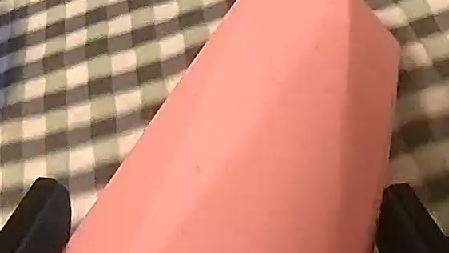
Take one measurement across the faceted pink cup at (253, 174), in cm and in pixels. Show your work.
Actual size ≈ 5.5 cm
Endpoints: (133, 146), (380, 204)
Size in pixels = √((380 − 133)² + (204 − 146)²) = 254 px
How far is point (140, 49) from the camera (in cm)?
19.2
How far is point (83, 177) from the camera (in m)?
0.16
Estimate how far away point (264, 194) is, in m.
0.09
